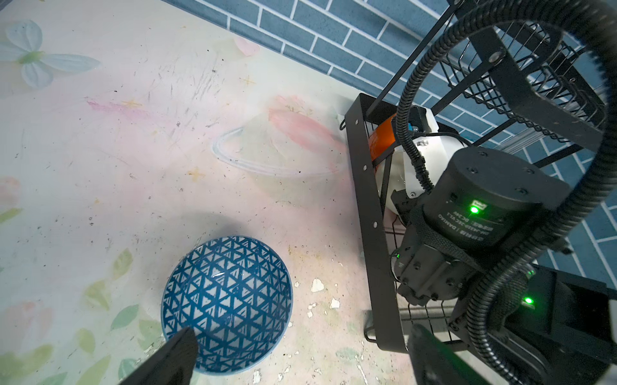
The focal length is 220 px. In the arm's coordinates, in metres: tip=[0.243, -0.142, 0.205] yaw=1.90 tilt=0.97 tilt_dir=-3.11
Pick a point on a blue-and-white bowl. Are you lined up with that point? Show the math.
Blue-and-white bowl: pixel (228, 299)
Spot straight below the gripper: (240, 321)
Gap right in the picture: about -0.015 m
Gap up in the picture: about 0.021 m
Picture right, in the arm's axes = (cos(yaw), sin(yaw)) = (cos(1.90), sin(1.90)) = (-0.323, 0.946)
Picture up, in the arm's axes = (-sin(yaw), cos(yaw)) = (-0.946, -0.323)
Move = gap right * picture right + gap up * picture up = -0.015 * (-0.323, 0.946) + 0.021 * (-0.946, -0.323) = (-0.015, -0.021) m
Target = tip + move = (0.243, -0.142) + (-0.015, -0.021) = (0.228, -0.163) m
Length of the move = sqrt((-0.015)^2 + (-0.021)^2) = 0.026 m
Lined up (within 0.02 m)? 0.026 >= 0.02, so no
